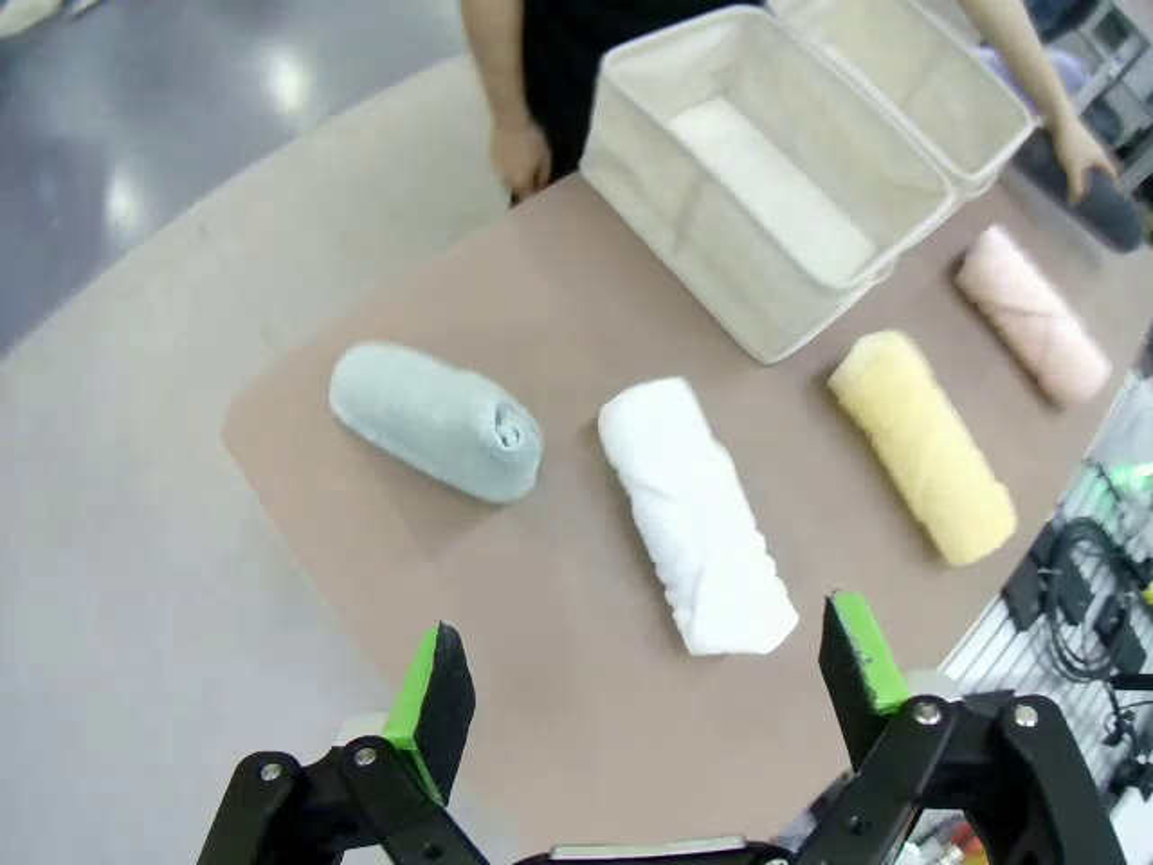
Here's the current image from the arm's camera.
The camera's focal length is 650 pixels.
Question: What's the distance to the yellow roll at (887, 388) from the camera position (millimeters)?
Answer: 509

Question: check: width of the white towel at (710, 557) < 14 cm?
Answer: Yes

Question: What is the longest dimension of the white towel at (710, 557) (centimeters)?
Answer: 21.1

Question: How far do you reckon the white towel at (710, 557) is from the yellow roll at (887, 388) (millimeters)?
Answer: 218

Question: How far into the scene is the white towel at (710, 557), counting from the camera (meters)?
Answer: 0.454

